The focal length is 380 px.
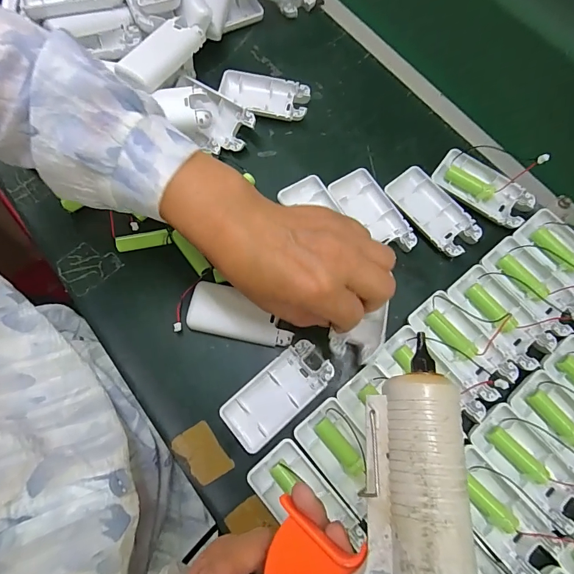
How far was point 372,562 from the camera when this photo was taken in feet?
0.590

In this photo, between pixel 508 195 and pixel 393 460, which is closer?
pixel 393 460

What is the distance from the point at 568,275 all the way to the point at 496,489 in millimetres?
202

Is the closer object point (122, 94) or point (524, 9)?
point (122, 94)

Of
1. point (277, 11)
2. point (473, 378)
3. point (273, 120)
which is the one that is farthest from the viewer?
point (277, 11)

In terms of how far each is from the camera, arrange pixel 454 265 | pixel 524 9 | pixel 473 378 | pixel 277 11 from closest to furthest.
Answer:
pixel 473 378
pixel 454 265
pixel 277 11
pixel 524 9

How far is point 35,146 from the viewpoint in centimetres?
23.3

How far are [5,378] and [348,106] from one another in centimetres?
39.2

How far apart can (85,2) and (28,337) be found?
357 millimetres

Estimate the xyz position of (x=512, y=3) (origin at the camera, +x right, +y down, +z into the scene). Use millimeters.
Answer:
(297, -374, 500)

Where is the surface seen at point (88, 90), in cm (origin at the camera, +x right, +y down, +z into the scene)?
(-11.9, -11.8, 22.8)

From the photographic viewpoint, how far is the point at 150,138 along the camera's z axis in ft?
0.792

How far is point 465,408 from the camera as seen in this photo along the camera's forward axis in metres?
0.312

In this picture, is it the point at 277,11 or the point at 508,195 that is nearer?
the point at 508,195

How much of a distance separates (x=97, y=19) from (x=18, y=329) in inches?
13.39

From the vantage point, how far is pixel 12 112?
23.1 cm

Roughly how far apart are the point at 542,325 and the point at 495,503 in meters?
0.152

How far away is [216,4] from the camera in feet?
1.411

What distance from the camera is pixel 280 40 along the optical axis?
447 mm

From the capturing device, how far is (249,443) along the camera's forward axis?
305 mm

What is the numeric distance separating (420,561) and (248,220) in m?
0.204

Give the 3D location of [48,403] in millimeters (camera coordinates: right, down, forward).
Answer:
(-146, 71, 232)

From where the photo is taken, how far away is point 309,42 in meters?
0.446
